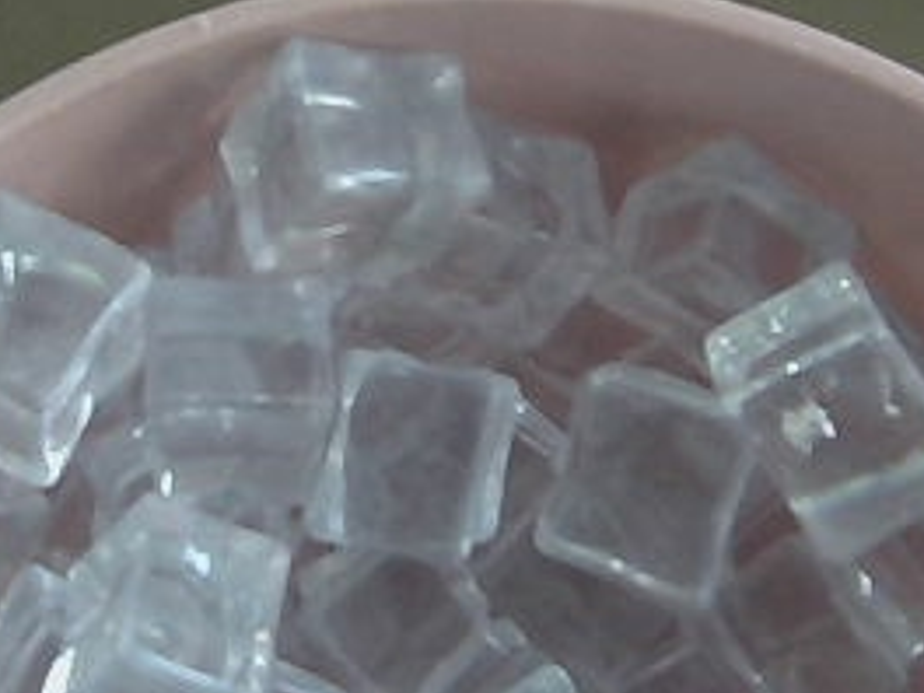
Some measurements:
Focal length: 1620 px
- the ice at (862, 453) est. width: 2.1 centimetres
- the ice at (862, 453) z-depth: 19.3 centimetres
